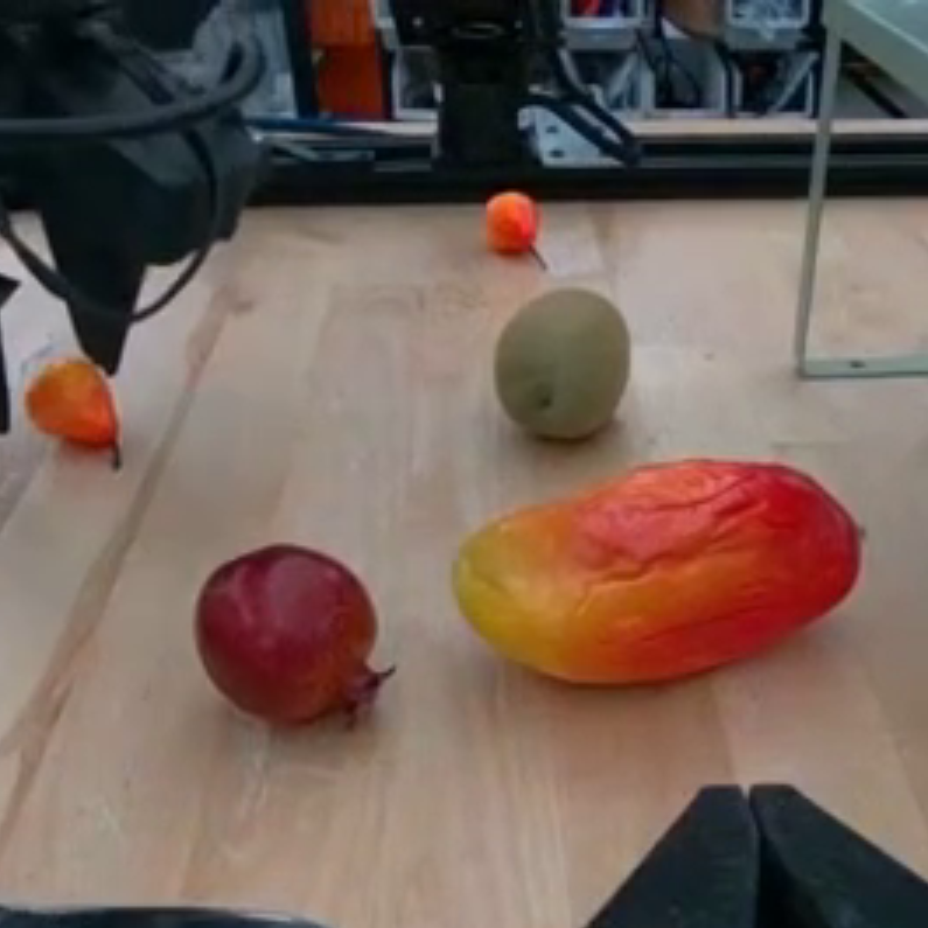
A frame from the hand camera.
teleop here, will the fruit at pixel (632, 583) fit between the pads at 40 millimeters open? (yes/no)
No.

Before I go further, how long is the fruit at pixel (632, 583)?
The true length of the fruit at pixel (632, 583), not its pixel size, is 115 millimeters.

